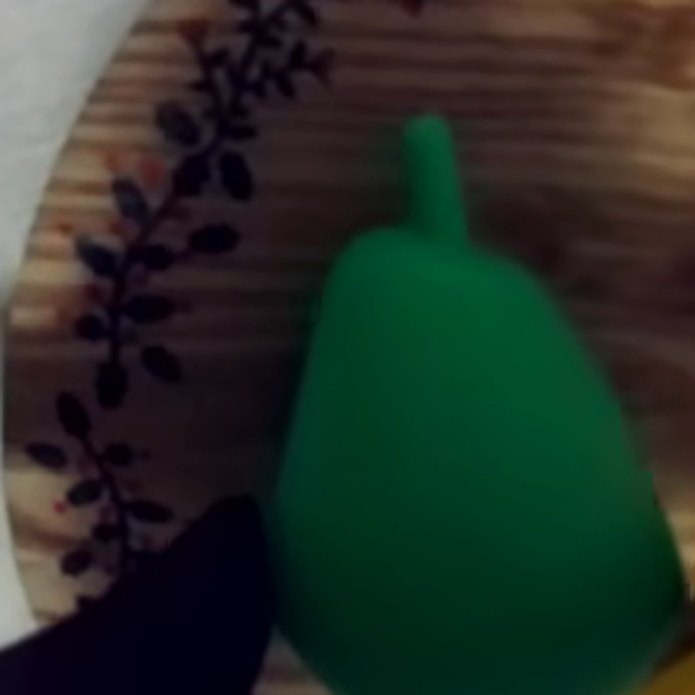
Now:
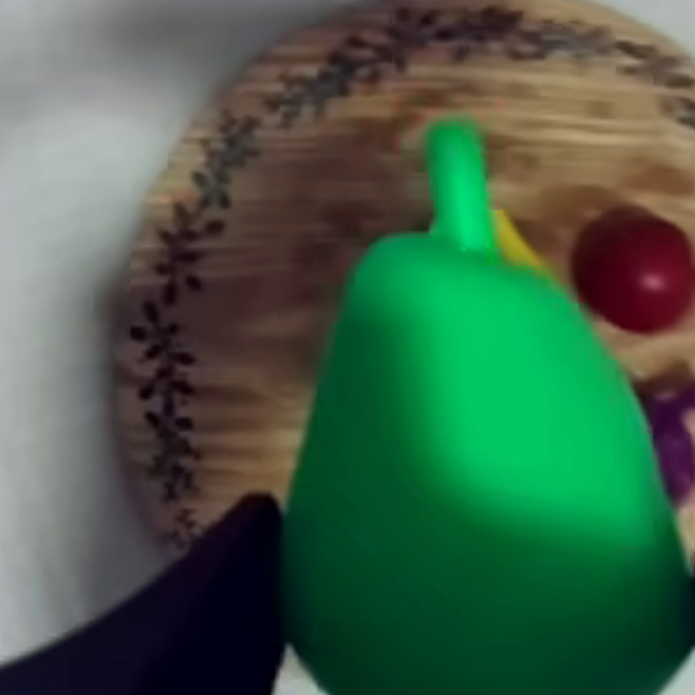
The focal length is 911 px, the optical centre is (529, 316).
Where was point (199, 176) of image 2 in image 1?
[177, 116]
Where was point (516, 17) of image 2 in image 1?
out of view
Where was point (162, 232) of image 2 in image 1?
[88, 247]
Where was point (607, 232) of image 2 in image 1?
out of view
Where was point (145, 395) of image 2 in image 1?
[75, 567]
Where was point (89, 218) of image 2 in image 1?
out of view
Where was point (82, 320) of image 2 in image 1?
out of view
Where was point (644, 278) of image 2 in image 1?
out of view
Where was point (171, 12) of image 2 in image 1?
out of view
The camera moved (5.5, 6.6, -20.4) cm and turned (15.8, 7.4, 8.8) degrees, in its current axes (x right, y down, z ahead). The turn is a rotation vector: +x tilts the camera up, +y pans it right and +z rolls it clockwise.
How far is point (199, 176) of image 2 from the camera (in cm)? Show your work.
Same point in image 1: (177, 116)
Lens distortion: too large to triangulate
Depth ≈ 32.2 cm
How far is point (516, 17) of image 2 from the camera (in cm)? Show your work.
Same point in image 1: out of view, so can't triangulate
Depth ≈ 35.4 cm
